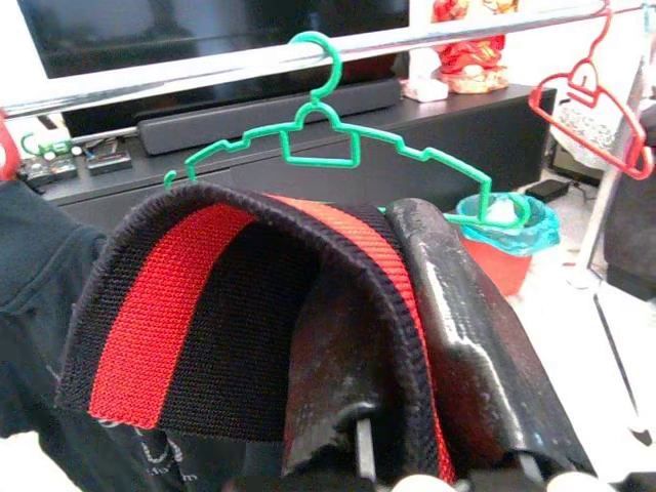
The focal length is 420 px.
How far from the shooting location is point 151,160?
3.217 ft

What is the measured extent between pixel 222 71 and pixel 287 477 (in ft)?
1.128

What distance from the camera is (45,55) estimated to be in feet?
2.994

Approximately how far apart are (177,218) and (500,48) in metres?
1.629

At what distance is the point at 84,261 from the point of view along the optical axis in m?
0.260

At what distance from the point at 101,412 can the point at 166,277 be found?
30 millimetres

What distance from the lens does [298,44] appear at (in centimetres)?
36.6

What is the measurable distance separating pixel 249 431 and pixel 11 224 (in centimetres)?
25.0

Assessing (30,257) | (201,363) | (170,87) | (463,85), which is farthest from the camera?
(463,85)

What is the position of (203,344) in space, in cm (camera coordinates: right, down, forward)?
(-2.6, 2.2, 8.5)

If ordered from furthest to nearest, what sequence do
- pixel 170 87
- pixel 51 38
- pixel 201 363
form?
pixel 51 38
pixel 170 87
pixel 201 363

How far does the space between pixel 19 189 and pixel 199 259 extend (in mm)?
259

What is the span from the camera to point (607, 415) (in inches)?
35.94

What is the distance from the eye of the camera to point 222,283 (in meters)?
0.083

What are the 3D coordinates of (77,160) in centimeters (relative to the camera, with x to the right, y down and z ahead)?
(-62.9, -19.6, 103.4)

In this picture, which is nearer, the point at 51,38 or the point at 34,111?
the point at 34,111

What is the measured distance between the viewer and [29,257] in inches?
10.01

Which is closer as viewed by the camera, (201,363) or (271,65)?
(201,363)

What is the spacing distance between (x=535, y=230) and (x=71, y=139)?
120.3 centimetres

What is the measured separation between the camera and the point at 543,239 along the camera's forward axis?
3.635 ft

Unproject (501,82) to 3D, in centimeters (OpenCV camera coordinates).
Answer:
(57.7, -52.4, 139.0)

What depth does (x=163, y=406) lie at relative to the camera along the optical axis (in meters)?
0.084

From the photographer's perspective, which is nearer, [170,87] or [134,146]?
[170,87]
